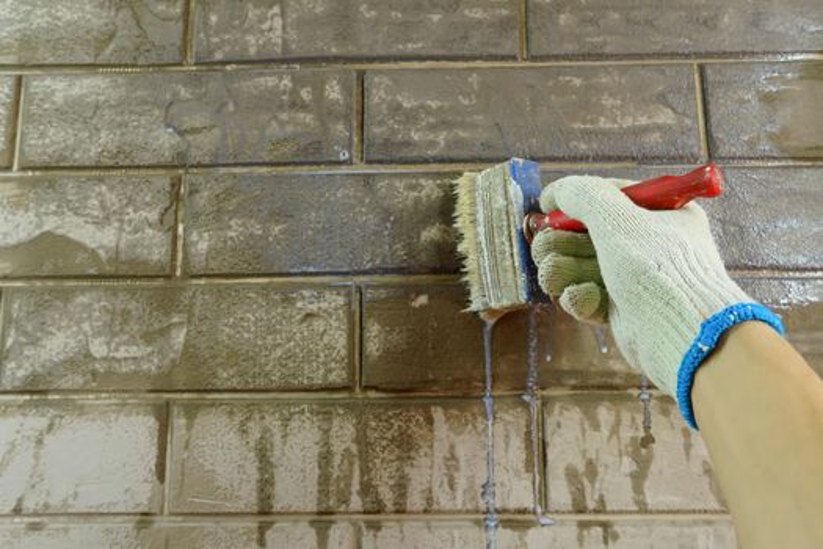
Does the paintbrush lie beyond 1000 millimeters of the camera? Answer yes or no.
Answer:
No.
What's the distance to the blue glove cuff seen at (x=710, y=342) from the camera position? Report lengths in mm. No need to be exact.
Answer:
It's about 525 millimeters away.
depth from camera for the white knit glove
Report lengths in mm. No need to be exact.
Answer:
It's roughly 573 millimeters from the lens.
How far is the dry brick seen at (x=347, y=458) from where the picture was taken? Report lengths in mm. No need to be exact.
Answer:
It's roughly 722 millimeters from the lens.
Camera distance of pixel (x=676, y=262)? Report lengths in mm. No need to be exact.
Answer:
Somewhere near 570 millimeters.
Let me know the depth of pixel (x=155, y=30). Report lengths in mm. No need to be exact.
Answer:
Close to 793 millimeters.
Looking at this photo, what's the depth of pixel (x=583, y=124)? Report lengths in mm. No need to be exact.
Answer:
The depth is 767 millimeters.
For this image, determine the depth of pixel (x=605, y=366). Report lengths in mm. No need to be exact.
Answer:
Looks like 736 millimeters.
